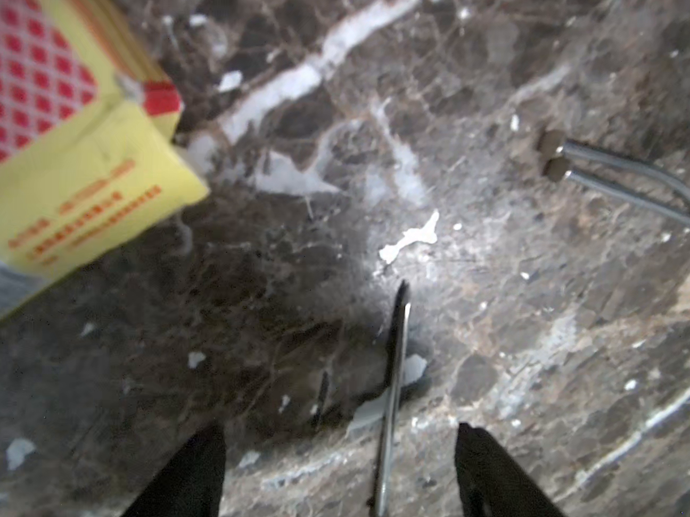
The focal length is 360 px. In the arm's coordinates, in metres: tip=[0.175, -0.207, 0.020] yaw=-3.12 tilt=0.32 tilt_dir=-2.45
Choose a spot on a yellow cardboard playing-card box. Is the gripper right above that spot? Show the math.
Yellow cardboard playing-card box: pixel (9, 163)
Where the gripper would land: (331, 418)
Gap right in the image ≈ -0.053 m
Gap up in the image ≈ 0.071 m
Image right, in the arm's axes = (cos(yaw), sin(yaw)) = (cos(-3.12), sin(-3.12)) = (-1.000, -0.022)
Image up, in the arm's axes = (-sin(yaw), cos(yaw)) = (0.022, -1.000)
Move = gap right × image right + gap up × image up = -0.053 × (-1.000, -0.022) + 0.071 × (0.022, -1.000) = (0.055, -0.070) m
Target = tip + move = (0.175, -0.207) + (0.055, -0.070) = (0.230, -0.277) m
Distance to move = √(0.055² + (-0.070)²) = 0.089 m
Lined up (within 0.02 m)? 0.089 ≥ 0.02, so no
